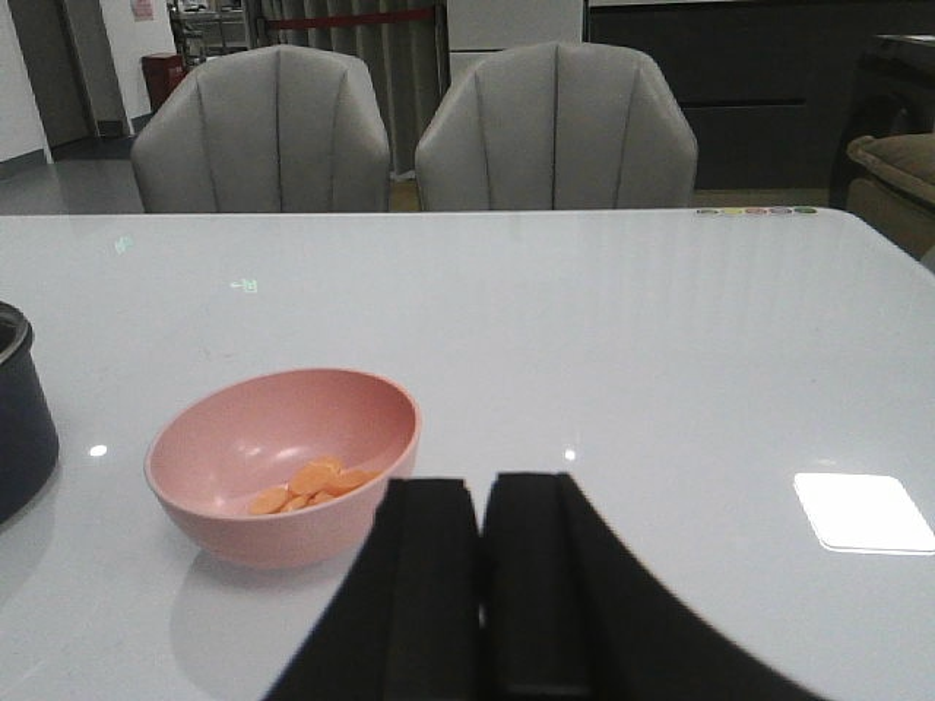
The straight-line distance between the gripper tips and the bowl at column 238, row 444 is 32.2 cm.
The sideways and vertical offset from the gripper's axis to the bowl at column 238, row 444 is 13.3 cm to the left and 13.2 cm down.
